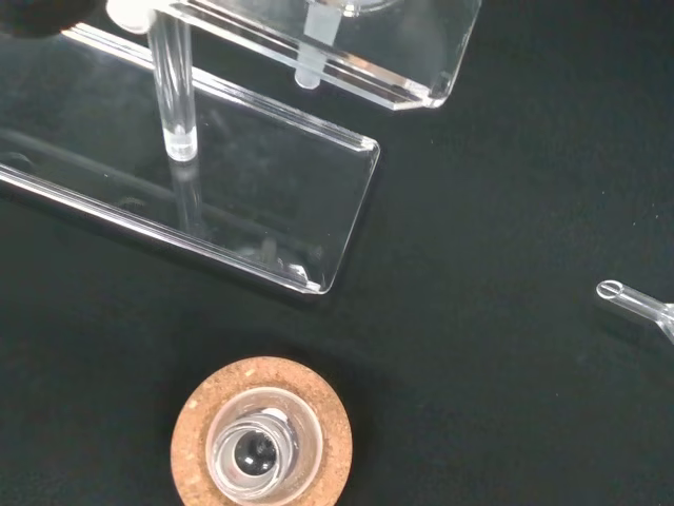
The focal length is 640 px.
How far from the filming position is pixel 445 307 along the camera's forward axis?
1.127ft

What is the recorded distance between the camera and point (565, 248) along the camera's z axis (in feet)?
1.20

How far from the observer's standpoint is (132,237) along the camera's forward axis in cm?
32.5

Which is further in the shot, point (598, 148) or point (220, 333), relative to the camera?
point (598, 148)

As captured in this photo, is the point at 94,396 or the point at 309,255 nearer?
the point at 94,396

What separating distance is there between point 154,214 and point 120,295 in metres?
0.04

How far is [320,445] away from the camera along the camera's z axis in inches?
11.03

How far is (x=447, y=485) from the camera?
315mm

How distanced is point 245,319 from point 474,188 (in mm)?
150

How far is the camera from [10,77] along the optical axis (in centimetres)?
33.9

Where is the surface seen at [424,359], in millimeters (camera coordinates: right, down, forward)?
(44, 55, 333)

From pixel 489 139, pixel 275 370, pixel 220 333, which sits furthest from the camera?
pixel 489 139

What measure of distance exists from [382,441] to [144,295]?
0.14 m

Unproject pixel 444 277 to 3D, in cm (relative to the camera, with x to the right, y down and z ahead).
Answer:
(5.7, 1.3, 34.9)

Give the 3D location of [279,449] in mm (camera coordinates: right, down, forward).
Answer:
(-22, 72, 236)

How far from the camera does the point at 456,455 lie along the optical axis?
32.0cm

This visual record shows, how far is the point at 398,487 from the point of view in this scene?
31.1cm

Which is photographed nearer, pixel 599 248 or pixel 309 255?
pixel 309 255

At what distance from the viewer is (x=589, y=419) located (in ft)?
1.11

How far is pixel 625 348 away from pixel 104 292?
0.28 metres

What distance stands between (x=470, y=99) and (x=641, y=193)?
0.383 feet

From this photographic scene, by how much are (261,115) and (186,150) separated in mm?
50

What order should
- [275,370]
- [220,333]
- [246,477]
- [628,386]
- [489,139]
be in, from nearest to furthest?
[246,477] → [275,370] → [220,333] → [628,386] → [489,139]
